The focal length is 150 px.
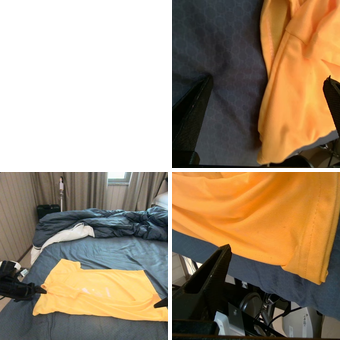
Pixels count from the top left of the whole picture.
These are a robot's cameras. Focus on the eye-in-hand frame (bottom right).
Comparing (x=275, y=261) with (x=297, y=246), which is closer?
(x=297, y=246)

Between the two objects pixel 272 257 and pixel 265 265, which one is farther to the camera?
pixel 265 265

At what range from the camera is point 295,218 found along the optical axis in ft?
0.43

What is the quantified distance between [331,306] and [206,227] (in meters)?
0.19

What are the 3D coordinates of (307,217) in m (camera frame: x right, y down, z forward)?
(0.043, -0.033, 0.123)

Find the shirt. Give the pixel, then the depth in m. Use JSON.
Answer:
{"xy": [306, 265], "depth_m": 0.131}

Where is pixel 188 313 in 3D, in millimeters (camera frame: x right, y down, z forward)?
(-28, 25, 68)

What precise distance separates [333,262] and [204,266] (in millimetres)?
108

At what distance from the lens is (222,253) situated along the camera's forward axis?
4.31 inches

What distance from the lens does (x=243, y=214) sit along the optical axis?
165 millimetres

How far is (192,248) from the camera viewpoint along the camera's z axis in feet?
0.95

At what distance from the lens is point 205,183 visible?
0.18 meters

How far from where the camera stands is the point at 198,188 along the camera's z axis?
0.633 feet

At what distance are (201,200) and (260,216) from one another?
0.09m

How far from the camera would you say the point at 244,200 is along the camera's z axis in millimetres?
150

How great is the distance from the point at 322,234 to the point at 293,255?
0.04m

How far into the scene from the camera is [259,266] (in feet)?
0.68

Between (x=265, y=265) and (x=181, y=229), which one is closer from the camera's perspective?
(x=265, y=265)
